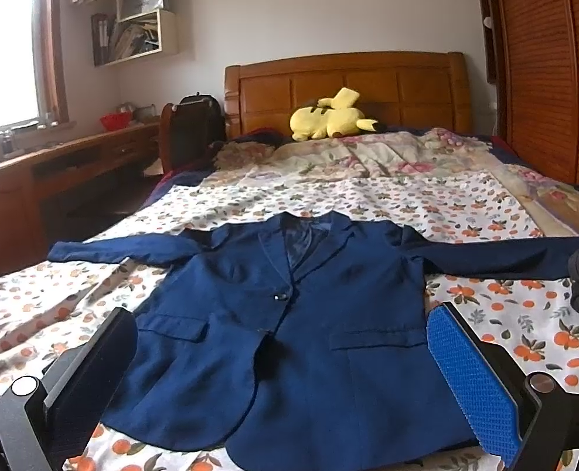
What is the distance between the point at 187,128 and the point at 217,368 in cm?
142.0

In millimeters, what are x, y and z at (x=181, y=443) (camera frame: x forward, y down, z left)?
(317, 217, 110)

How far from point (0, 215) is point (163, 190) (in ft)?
2.267

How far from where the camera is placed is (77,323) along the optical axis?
21.52 inches

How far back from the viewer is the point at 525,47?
1157 millimetres

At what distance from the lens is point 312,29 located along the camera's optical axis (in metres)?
1.933

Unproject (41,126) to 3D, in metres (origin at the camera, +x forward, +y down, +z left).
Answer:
(1.620, -0.589, 1.404)

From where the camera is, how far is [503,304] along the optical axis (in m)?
0.493

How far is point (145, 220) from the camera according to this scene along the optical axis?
1.098 m

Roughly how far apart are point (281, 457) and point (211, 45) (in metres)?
2.338

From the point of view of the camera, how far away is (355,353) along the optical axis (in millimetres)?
425

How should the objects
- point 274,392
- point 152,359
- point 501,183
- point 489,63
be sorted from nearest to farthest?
point 274,392
point 152,359
point 501,183
point 489,63

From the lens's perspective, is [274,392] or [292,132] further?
[292,132]

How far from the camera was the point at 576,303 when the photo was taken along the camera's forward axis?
1.346 feet

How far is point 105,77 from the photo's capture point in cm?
210.0

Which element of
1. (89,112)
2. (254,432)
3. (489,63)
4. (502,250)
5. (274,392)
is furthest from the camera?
(89,112)

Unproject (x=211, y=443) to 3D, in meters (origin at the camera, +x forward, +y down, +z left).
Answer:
(0.319, 0.214, 0.077)

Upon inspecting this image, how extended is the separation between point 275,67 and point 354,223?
1.547 meters

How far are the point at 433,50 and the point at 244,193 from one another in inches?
59.94

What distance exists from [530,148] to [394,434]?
149.4 centimetres

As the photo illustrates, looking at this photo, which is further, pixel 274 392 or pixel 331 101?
pixel 331 101

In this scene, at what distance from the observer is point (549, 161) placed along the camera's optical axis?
1119mm

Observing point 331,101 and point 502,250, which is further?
point 331,101
